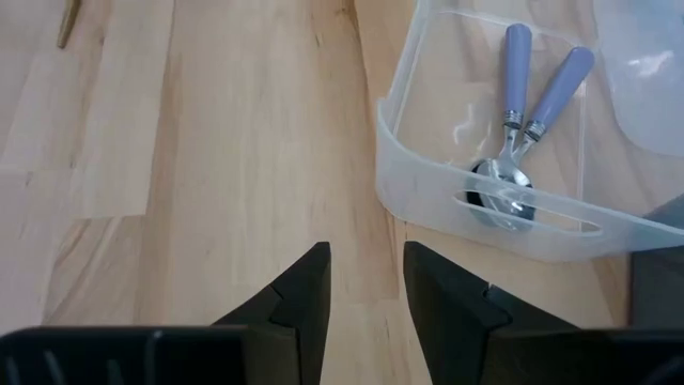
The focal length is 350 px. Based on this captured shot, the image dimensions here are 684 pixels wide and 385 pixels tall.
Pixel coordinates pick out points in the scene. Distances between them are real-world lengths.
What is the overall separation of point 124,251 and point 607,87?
0.330 meters

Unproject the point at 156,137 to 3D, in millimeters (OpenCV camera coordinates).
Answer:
(-116, -36, 219)

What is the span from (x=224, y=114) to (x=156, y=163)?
0.052 meters

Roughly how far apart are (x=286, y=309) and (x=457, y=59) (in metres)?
0.240

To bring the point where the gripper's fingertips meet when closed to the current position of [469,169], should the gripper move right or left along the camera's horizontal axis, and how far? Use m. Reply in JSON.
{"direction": "right", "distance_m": 0.070}

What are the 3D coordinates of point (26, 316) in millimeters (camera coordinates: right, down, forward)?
(-161, 63, 177)

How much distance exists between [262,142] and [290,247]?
0.070 meters

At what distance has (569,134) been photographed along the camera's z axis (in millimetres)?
226

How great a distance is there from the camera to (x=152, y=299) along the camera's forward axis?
0.593 feet

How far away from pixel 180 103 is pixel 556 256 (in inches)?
9.71

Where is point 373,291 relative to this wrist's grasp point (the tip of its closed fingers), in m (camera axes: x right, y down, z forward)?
(0.007, 0.033, 0.076)

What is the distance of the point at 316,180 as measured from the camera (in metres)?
0.210

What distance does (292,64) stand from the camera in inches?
9.58

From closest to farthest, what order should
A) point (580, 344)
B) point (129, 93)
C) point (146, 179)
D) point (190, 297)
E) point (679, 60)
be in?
point (580, 344) → point (190, 297) → point (146, 179) → point (129, 93) → point (679, 60)

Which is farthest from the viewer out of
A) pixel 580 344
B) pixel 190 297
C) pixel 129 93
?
pixel 129 93

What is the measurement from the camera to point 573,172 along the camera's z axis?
0.708 feet

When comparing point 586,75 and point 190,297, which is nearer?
point 190,297

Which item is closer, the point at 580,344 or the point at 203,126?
the point at 580,344

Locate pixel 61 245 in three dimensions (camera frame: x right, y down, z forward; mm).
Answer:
(-155, 29, 191)

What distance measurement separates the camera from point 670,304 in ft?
0.559

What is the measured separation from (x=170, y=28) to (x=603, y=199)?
12.40 inches

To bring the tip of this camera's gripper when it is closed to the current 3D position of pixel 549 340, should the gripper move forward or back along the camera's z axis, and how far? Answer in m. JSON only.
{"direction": "back", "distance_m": 0.063}

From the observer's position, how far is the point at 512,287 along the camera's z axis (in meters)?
0.188

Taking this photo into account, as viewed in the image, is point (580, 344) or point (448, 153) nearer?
point (580, 344)

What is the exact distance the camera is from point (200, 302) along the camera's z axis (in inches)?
7.13

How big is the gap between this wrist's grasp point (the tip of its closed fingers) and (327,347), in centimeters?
8.9

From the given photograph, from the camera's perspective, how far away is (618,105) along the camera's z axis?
236 mm
